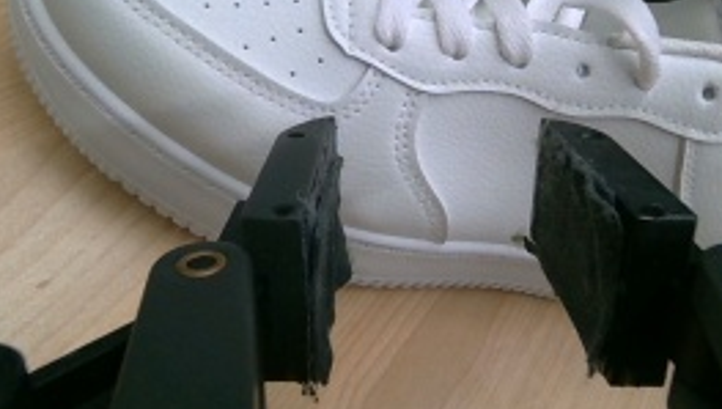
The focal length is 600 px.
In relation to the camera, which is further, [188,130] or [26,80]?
[26,80]

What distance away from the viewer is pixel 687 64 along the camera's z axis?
0.458 feet

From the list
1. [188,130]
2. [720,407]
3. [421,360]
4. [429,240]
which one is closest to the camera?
[720,407]

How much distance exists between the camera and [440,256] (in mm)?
172

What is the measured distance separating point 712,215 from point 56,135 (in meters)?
0.186

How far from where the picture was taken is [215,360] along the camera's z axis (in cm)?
5.8

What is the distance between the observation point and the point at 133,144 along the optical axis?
0.144m

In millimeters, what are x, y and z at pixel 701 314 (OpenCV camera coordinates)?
(39, 13, 68)

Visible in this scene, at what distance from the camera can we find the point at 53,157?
16.9cm

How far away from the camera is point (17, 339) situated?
0.149 m

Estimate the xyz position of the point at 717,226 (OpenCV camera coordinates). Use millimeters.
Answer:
(101, 6, 165)

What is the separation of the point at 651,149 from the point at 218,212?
11.3cm

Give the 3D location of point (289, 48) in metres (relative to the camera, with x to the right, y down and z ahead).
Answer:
(-0.017, -0.038, 0.141)

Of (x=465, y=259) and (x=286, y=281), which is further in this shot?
(x=465, y=259)

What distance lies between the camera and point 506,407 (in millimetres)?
199

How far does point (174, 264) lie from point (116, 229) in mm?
106

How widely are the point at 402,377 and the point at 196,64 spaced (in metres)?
0.112

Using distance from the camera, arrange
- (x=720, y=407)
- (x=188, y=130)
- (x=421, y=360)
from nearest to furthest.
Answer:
(x=720, y=407)
(x=188, y=130)
(x=421, y=360)

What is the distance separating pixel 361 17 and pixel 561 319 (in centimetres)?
14.1

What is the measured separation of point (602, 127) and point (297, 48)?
0.259ft

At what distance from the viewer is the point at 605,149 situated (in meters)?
0.091

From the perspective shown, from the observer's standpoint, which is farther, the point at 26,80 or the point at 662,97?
the point at 26,80

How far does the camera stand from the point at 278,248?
0.076m
